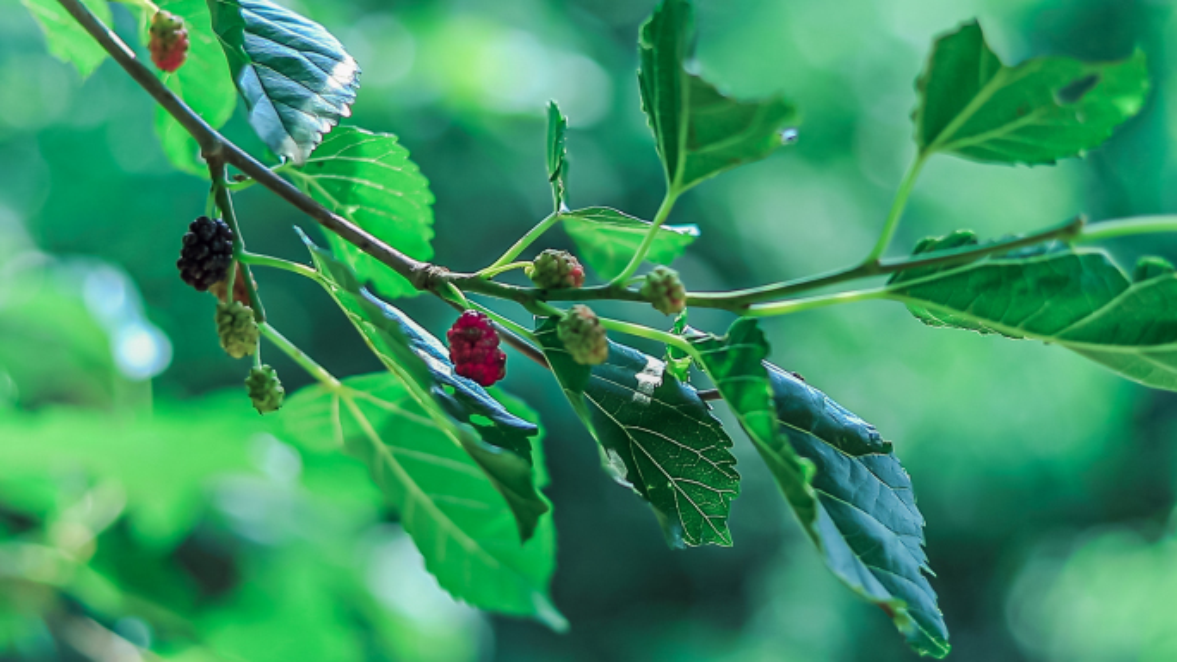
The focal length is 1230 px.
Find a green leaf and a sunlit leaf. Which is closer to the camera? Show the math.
Green leaf: pixel (833, 480), depth ~ 25.5 cm
Sunlit leaf: pixel (441, 389), depth ~ 23.0 cm
Compare the depths: 23.0 < 25.5
Closer to the camera: sunlit leaf
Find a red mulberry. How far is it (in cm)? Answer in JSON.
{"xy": [475, 349], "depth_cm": 25.3}
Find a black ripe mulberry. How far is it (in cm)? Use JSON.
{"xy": [205, 253], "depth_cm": 26.3}
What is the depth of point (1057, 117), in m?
0.220
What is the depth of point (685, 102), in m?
0.224
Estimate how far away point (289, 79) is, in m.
0.261
